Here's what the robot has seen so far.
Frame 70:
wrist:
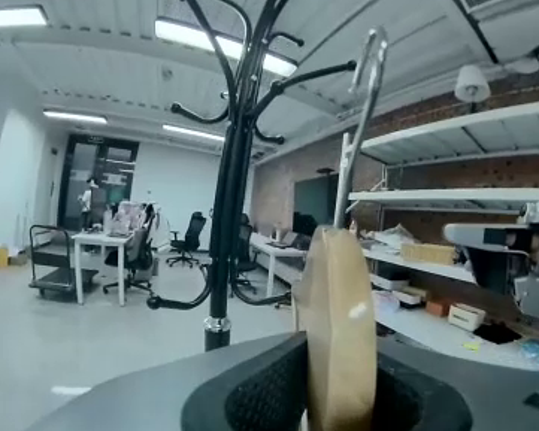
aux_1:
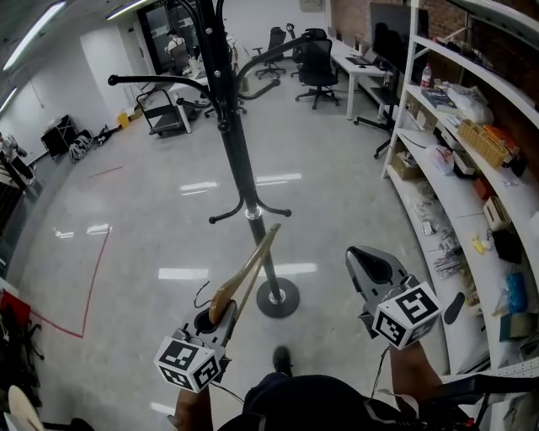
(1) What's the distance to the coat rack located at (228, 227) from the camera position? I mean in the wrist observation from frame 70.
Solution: 0.4 m
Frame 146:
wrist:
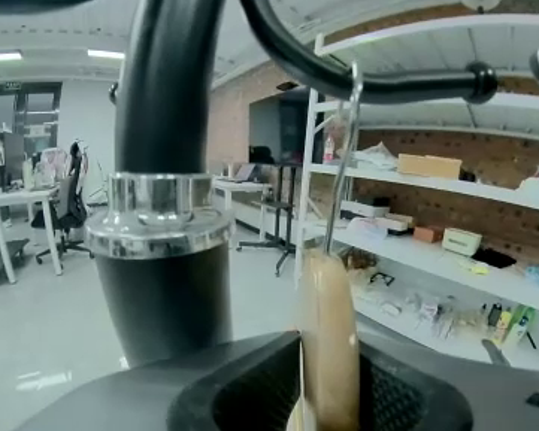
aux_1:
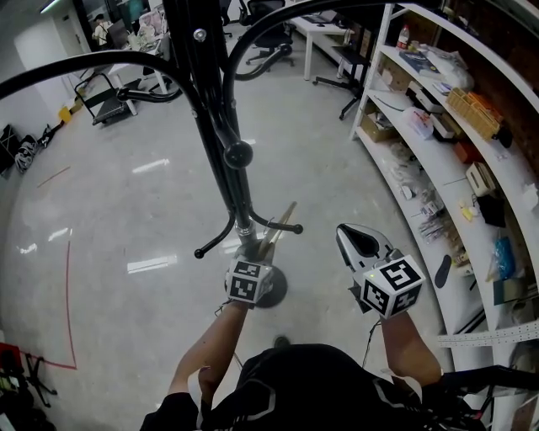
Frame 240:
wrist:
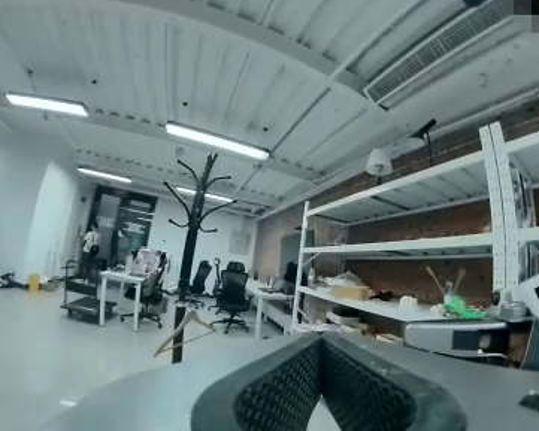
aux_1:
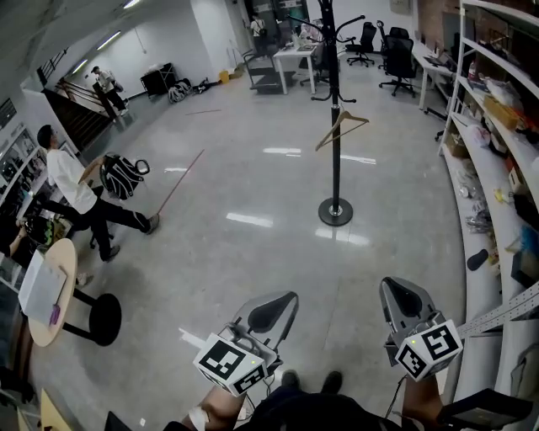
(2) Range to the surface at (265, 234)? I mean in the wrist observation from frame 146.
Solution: 3.0 m
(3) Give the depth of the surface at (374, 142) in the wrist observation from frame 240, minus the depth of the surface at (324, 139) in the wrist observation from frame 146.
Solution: 0.9 m
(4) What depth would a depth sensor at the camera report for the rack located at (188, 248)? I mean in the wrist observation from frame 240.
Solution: 1.1 m
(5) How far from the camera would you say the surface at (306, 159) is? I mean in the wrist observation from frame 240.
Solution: 3.5 m
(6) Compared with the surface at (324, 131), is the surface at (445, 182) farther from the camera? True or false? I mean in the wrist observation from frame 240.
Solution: False
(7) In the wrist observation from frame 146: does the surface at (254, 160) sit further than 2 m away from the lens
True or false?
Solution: True
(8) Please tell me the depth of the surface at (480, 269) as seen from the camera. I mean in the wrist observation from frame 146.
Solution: 0.8 m
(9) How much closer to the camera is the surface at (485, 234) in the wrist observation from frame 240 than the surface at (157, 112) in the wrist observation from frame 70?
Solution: 3.2 m
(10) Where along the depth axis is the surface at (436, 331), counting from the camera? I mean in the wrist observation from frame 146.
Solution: 1.0 m
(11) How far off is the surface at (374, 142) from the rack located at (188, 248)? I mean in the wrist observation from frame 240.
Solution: 2.5 m
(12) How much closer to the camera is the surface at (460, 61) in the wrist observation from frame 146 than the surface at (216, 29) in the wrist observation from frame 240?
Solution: 0.3 m
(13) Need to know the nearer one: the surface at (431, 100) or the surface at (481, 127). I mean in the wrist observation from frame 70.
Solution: The surface at (481, 127)
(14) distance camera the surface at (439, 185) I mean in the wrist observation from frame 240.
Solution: 1.2 m
